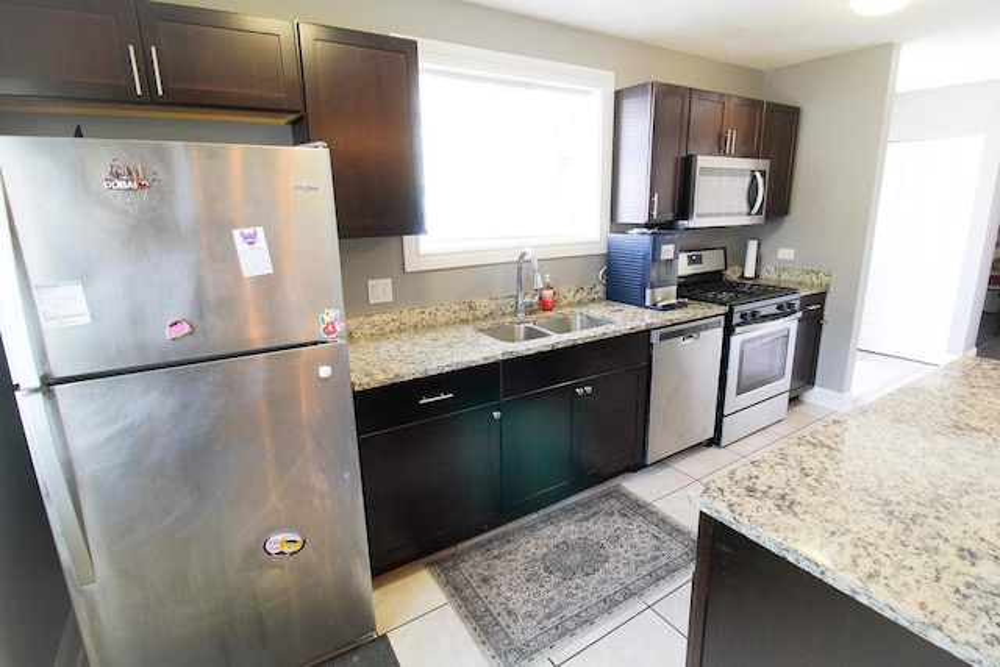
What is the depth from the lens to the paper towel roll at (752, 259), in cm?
391.4
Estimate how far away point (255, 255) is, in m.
1.357
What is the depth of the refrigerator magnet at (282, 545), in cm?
155.9
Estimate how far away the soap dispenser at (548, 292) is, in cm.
287.9
